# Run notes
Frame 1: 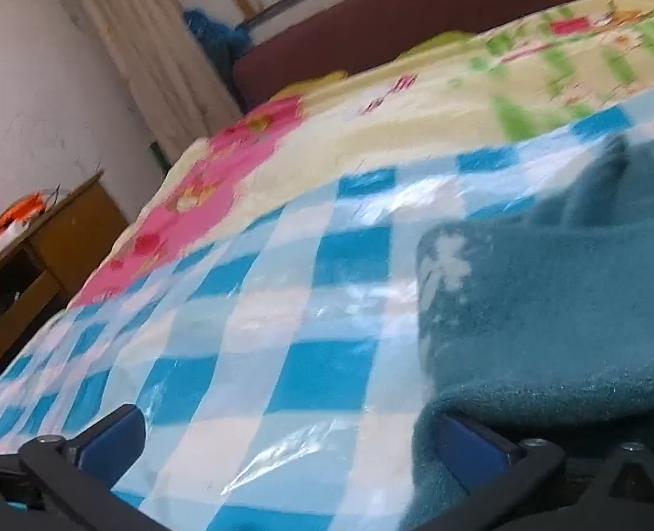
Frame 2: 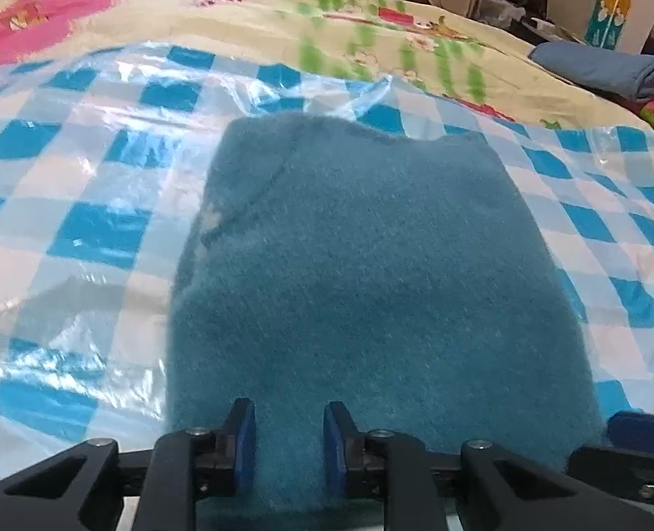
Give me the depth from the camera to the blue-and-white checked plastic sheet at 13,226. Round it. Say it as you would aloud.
Twenty-four centimetres

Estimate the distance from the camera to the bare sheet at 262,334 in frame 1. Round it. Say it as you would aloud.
Twenty-eight centimetres

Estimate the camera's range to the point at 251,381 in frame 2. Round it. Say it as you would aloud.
Seventeen centimetres

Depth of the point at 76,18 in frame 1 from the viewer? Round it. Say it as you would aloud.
One hundred eighty-eight centimetres

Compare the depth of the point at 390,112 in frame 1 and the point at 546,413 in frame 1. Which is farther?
The point at 390,112 in frame 1

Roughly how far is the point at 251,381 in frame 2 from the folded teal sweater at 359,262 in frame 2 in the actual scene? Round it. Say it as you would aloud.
Eight centimetres

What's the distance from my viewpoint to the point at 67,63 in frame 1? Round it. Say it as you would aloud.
One hundred eighty centimetres

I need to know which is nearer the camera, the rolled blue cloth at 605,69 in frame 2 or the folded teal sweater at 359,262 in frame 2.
The folded teal sweater

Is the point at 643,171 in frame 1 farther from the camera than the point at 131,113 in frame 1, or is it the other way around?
The point at 131,113 in frame 1

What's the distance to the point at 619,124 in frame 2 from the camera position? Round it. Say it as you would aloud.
Fifty-eight centimetres

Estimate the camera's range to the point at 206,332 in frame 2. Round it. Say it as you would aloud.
Nineteen centimetres

